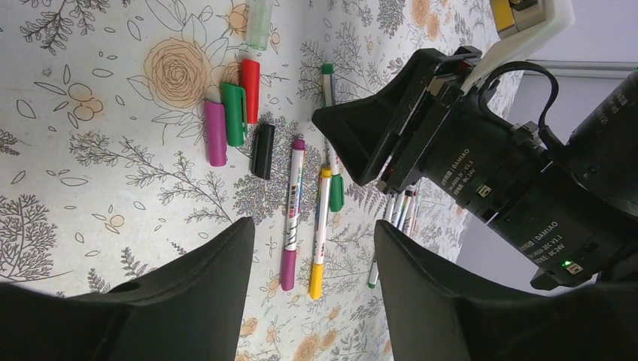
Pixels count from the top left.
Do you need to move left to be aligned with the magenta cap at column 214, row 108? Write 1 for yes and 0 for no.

1

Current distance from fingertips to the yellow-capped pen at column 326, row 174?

About 15.5 centimeters

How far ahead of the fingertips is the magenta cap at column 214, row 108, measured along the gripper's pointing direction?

About 8.2 centimeters

